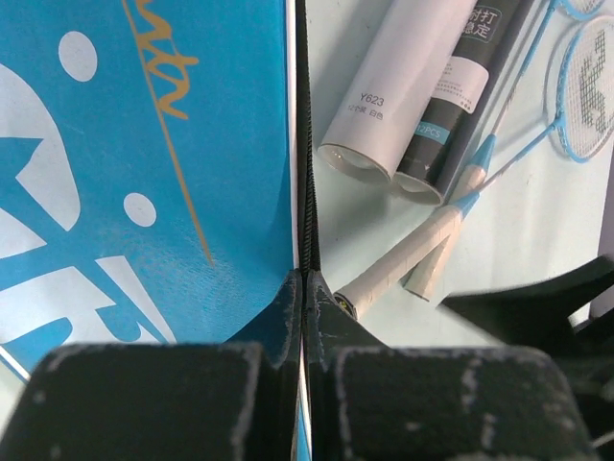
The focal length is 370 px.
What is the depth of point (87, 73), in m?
0.167
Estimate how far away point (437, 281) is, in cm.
44.3
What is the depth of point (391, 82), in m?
0.287
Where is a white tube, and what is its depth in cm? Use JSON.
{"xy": [376, 120], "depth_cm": 28.1}
